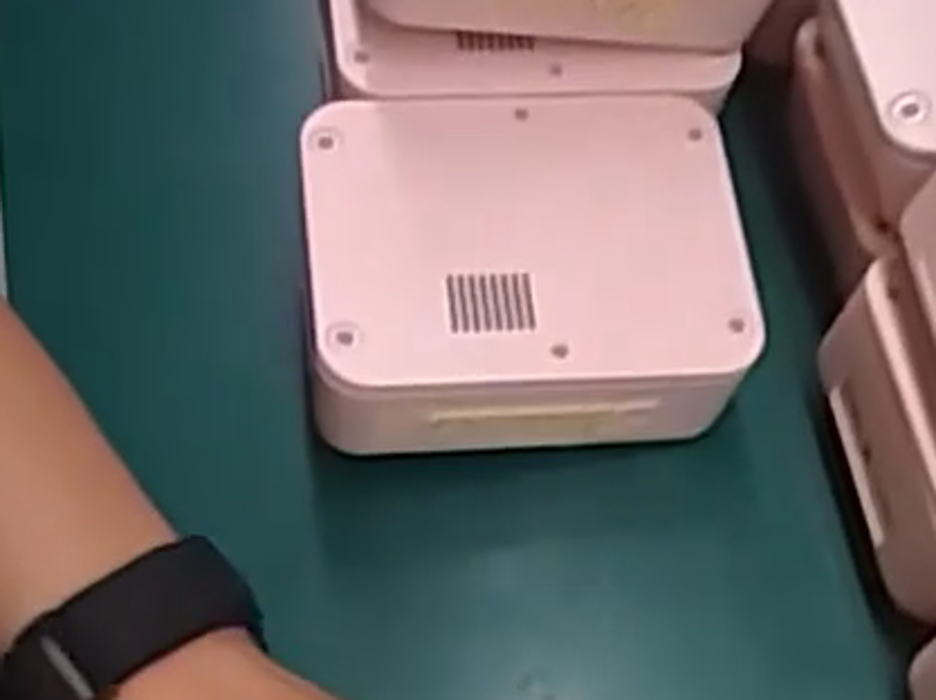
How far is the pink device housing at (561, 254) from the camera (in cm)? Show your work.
Endpoints: (308, 275), (754, 275)
True span ≈ 13.4 cm
Apparent span = 754 − 308 = 446 px
Focal length ≈ 1480 px
Distance from the camera = focal length × true span / apparent span = 1480 × 13.4 / 446 = 44.5 cm
